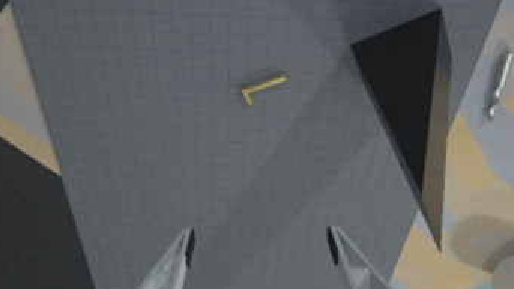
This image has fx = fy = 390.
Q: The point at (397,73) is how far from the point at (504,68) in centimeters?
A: 12.6 cm
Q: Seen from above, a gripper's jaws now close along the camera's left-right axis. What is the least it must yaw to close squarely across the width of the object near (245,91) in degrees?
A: 67°
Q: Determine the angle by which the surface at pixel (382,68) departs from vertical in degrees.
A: 0°
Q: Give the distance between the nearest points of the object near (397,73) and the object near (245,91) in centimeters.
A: 5.8 cm
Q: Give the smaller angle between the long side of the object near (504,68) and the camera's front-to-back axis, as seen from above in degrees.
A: 5°
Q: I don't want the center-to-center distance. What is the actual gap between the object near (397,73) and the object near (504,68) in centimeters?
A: 4.0 cm
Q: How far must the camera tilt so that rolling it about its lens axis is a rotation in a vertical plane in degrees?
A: 52°
